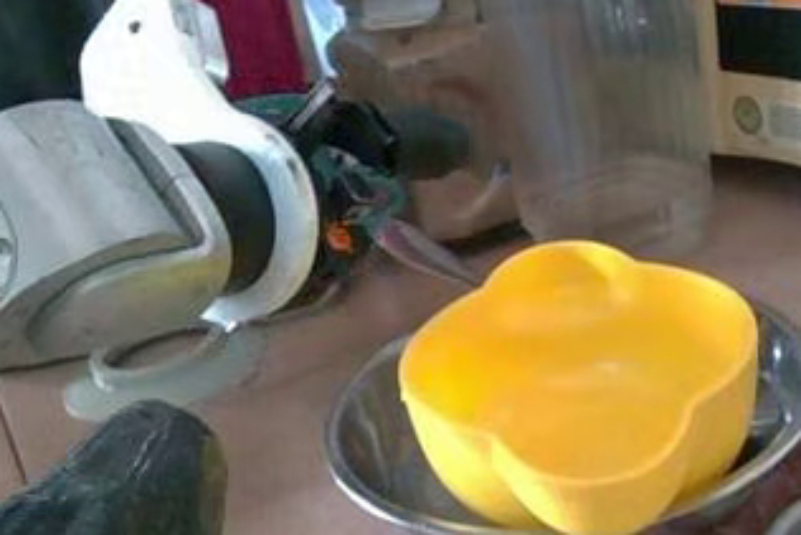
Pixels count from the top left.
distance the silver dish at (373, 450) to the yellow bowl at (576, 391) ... 0.074 m.
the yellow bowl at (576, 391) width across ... 0.109 m.
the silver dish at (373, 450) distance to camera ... 0.360 m.
